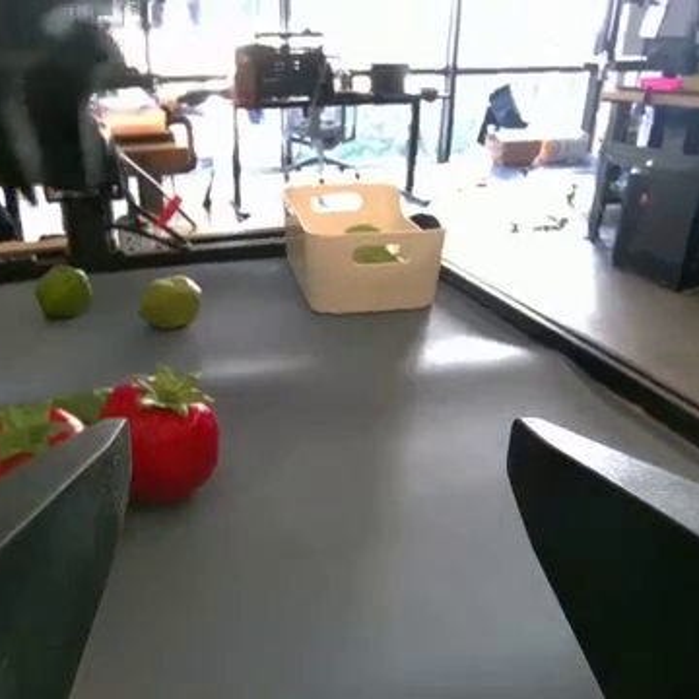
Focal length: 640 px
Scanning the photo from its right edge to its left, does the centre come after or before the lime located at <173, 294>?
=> before
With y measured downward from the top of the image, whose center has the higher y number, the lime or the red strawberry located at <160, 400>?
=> the red strawberry
